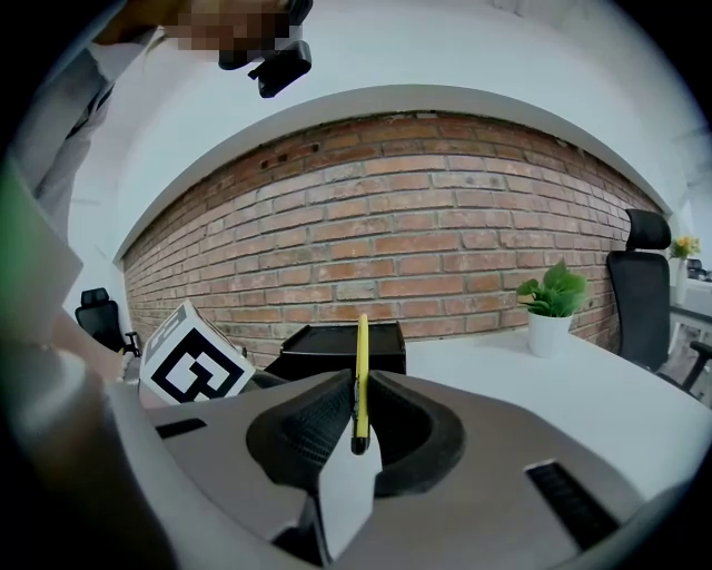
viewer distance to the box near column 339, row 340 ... 14.0in
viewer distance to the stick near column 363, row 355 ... 4.8in
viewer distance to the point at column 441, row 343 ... 17.0in
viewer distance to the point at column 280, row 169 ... 18.7in
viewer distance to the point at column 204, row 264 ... 22.5in
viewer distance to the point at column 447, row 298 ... 17.3in
